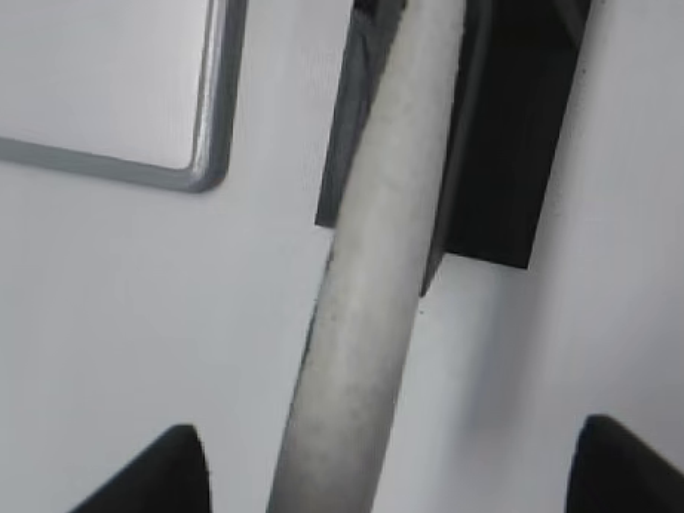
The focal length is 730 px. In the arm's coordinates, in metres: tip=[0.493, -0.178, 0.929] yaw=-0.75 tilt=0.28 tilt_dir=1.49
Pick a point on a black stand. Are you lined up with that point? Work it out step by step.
Black stand: pixel (514, 134)
Where the gripper would land: (397, 463)
Error right in the picture ≈ 0.019 m
Error up in the picture ≈ 0.063 m
Picture right, in the arm's axes = (cos(yaw), sin(yaw)) = (cos(-0.75), sin(-0.75)) = (0.732, -0.682)
Picture up, in the arm's axes = (-sin(yaw), cos(yaw)) = (0.682, 0.732)
Move = error right × picture right + error up × picture up = 0.019 × (0.732, -0.682) + 0.063 × (0.682, 0.732) = (0.057, 0.033) m
Target = tip + move = (0.493, -0.178) + (0.057, 0.033) = (0.550, -0.145) m
Length of the move = √(0.057² + 0.033²) = 0.066 m
Lined up (within 0.02 m)? 0.066 ≥ 0.02, so no
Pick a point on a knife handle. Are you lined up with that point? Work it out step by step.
Knife handle: pixel (359, 343)
Where the gripper would land: (397, 463)
Error right in the picture ≈ -0.006 m
Error up in the picture ≈ 0.021 m
Picture right, in the arm's axes = (cos(yaw), sin(yaw)) = (cos(-0.75), sin(-0.75)) = (0.732, -0.682)
Picture up, in the arm's axes = (-sin(yaw), cos(yaw)) = (0.682, 0.732)
Move = error right × picture right + error up × picture up = -0.006 × (0.732, -0.682) + 0.021 × (0.682, 0.732) = (0.010, 0.019) m
Target = tip + move = (0.493, -0.178) + (0.010, 0.019) = (0.503, -0.159) m
Length of the move = √(0.010² + 0.019²) = 0.021 m
Lined up (within 0.02 m)? 0.021 ≥ 0.02, so no
